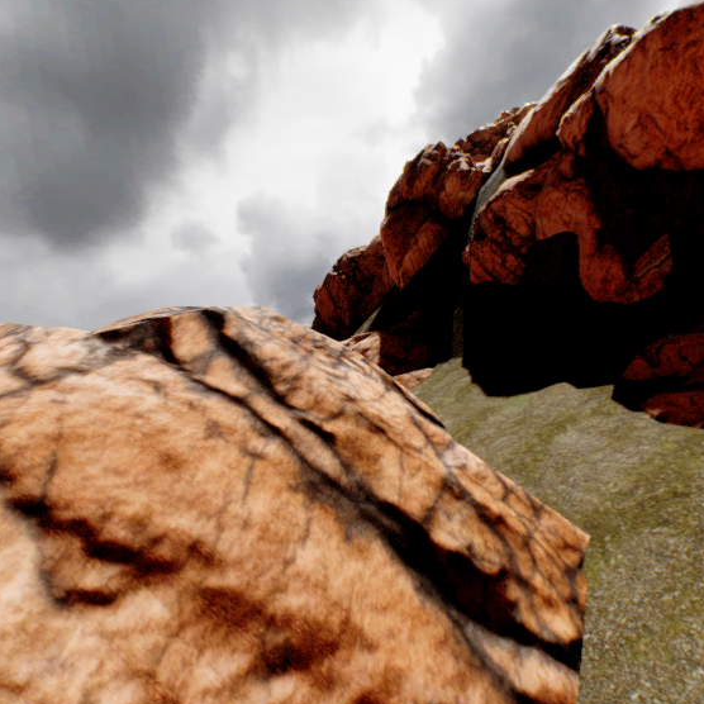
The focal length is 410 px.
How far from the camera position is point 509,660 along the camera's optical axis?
195 inches

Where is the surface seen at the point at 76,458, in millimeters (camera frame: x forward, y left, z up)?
(4189, 2873, -1106)

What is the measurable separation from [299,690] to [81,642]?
6.23 feet

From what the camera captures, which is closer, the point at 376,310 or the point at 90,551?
the point at 90,551

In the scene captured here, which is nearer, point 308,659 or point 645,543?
point 308,659

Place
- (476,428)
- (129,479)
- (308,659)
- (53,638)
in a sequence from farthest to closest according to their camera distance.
1. (476,428)
2. (129,479)
3. (308,659)
4. (53,638)

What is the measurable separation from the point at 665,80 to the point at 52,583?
58.4 ft

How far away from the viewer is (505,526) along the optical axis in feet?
21.2

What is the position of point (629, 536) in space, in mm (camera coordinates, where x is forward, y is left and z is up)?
(6789, -4466, -2955)

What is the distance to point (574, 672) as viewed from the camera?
5243mm

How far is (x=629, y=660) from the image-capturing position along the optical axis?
16.9 feet

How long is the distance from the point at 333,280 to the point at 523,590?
54165mm

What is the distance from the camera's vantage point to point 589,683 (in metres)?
5.12

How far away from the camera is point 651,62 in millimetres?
12255

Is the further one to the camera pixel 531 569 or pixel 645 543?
pixel 645 543

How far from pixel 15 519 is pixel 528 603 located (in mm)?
6024

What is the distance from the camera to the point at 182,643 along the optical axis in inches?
141

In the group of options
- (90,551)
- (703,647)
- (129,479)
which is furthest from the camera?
(703,647)

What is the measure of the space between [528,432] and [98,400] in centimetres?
1038

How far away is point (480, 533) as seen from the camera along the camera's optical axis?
6132 millimetres

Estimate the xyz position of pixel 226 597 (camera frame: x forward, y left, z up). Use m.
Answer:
(4.00, 1.23, -2.36)

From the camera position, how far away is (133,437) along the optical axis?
464 centimetres

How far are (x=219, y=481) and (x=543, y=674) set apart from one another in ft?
14.7
